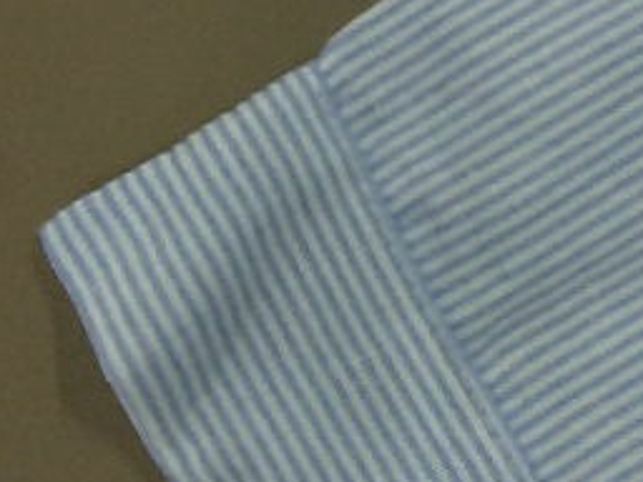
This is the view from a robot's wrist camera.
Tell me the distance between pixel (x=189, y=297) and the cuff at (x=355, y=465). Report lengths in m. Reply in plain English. A straight line from pixel (x=189, y=297) to the cuff at (x=355, y=465) would be 0.033m long.
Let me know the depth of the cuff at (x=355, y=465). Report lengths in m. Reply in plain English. The depth of the cuff at (x=355, y=465) is 0.165m.
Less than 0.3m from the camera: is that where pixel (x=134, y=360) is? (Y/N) Y.
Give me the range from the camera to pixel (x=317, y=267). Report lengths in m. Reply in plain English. Seen from the camera, pixel (x=317, y=267) lies at a depth of 0.164m.
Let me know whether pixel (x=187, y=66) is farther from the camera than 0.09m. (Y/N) Y.
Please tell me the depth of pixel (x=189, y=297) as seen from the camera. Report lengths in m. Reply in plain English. The camera's distance to pixel (x=189, y=297) comes out to 0.162m.
